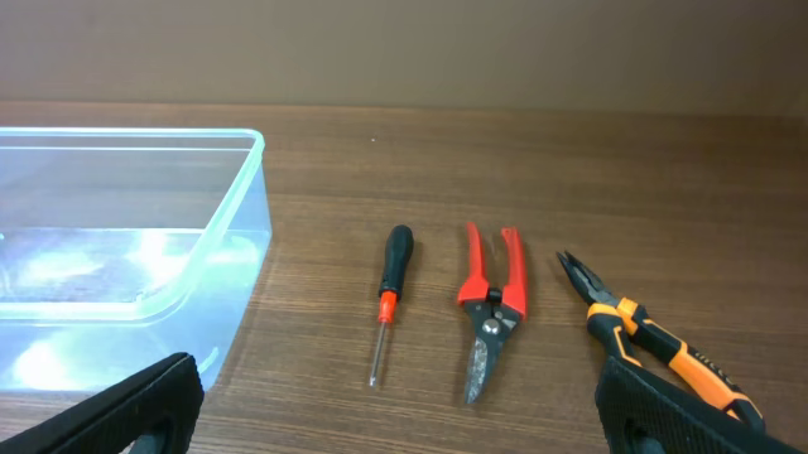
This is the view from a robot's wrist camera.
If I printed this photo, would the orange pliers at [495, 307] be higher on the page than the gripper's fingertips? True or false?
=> True.
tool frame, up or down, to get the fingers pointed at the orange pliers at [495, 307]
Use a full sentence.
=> In the gripper's frame, pointing straight at the orange pliers at [495, 307] requires the gripper to move down.
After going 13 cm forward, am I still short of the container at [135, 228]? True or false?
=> True.
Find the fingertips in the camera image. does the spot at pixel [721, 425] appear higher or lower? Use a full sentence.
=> In the camera image, the spot at pixel [721, 425] appears lower than the fingertips.
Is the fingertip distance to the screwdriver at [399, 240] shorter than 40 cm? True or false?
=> True.
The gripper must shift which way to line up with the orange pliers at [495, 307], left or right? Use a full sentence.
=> Measured against the claw, the orange pliers at [495, 307] lie right.
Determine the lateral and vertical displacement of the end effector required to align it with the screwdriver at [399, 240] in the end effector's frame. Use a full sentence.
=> The sideways and vertical offset from the gripper's axis to the screwdriver at [399, 240] is 0.2 cm left and 8.7 cm down.
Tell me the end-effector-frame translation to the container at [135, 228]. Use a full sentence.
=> In the end effector's own frame, reaching the container at [135, 228] takes a move of 25.1 cm left, 9.0 cm down and 27.2 cm forward.
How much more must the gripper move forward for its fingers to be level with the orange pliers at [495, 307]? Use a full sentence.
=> Ignoring sideways offset, the orange pliers at [495, 307] are ahead of the fingertips along the gripper's axis by 18.0 cm.
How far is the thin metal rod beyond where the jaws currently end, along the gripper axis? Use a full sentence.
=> The axial distance from the jaws to the thin metal rod is 15.4 cm.
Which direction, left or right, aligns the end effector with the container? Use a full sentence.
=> Aligning the TCP with the container requires a shift to the left.
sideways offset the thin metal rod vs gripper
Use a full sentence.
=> The side offset from the fingertips to the thin metal rod works out to 1.5 cm left.
